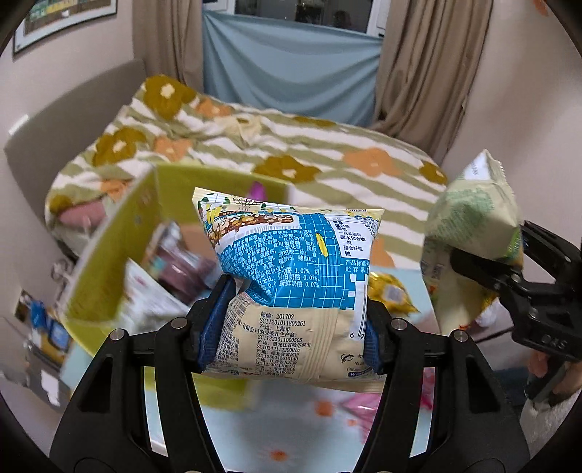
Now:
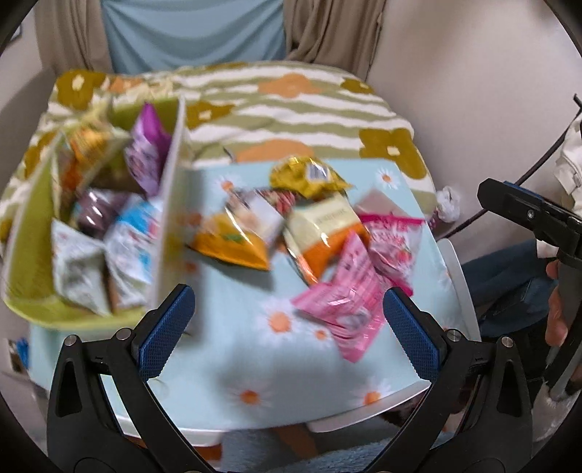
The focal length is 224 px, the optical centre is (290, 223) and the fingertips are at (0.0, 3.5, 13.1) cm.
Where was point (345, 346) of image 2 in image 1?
[366, 435]
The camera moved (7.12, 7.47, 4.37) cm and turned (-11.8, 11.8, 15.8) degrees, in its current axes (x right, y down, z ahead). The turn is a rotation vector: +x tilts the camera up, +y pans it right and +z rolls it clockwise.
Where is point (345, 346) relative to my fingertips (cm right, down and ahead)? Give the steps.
Same point in image 1: (366, 435)
Lens distortion: too large to triangulate
Estimated depth ≈ 22.7 cm
Right of the camera ≈ 6.4 cm
Down from the camera ≈ 14.5 cm
Offset = (right, down, depth) − fingertips = (6.4, 14.5, 22.7) − (0.0, 3.5, 13.1) = (6.4, 11.0, 9.6) cm
Is that point where the fingertips would close? no
